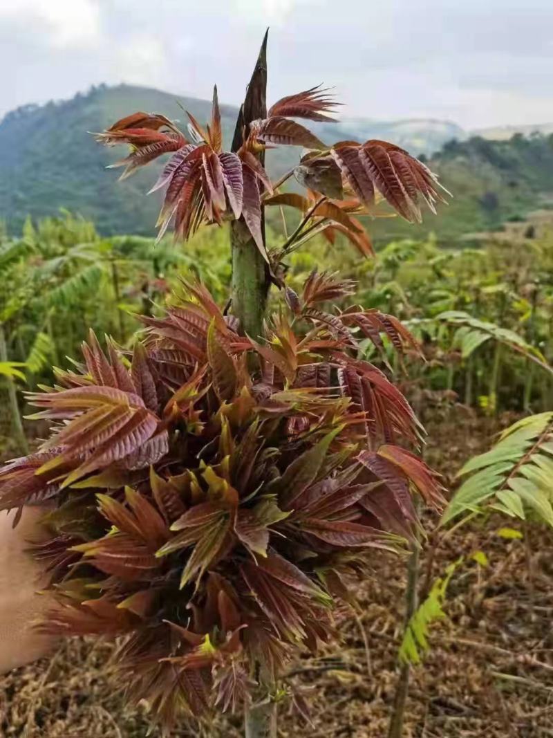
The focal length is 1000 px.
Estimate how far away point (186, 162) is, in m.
0.666
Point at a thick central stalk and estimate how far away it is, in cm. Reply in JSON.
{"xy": [240, 232], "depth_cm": 74.5}
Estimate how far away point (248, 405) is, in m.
0.684
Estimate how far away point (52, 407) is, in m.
0.667
